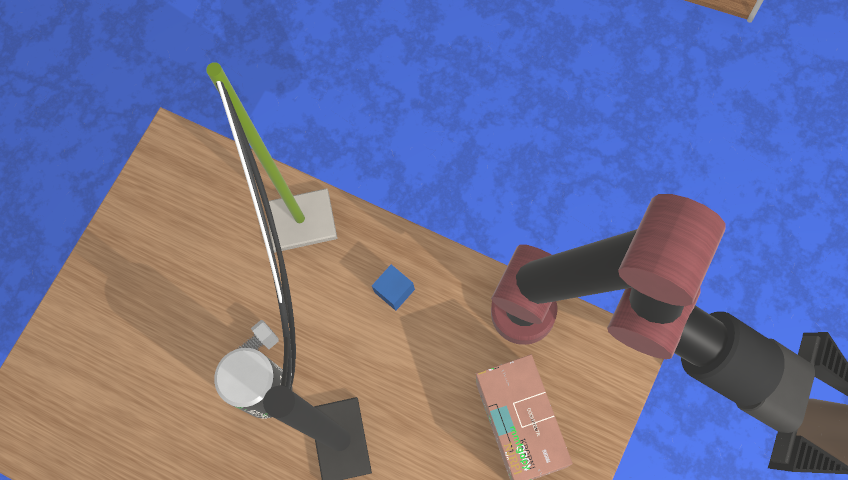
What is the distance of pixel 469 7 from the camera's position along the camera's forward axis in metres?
2.180

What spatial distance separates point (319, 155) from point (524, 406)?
1154 millimetres

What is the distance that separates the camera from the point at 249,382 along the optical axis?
103.7 centimetres

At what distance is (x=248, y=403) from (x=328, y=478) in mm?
149

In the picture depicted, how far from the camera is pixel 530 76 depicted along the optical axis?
2121 millimetres

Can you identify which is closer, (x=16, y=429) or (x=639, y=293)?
(x=639, y=293)

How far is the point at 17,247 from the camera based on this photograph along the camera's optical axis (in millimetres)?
2068

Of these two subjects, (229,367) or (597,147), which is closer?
(229,367)

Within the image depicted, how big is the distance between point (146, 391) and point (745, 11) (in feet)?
5.234

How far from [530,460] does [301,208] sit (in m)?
0.429

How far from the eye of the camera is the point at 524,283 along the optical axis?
3.199 ft

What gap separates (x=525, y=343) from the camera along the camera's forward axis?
1.144 m

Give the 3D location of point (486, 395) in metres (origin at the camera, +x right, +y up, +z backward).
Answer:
(0.071, -0.176, -1.063)

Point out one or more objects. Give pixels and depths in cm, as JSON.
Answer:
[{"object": "can", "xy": [247, 380], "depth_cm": 103.8}]

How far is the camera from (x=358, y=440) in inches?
44.03

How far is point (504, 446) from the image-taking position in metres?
1.045

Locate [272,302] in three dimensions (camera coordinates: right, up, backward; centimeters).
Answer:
(-19.1, -7.9, -118.9)

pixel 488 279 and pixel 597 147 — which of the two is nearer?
pixel 488 279
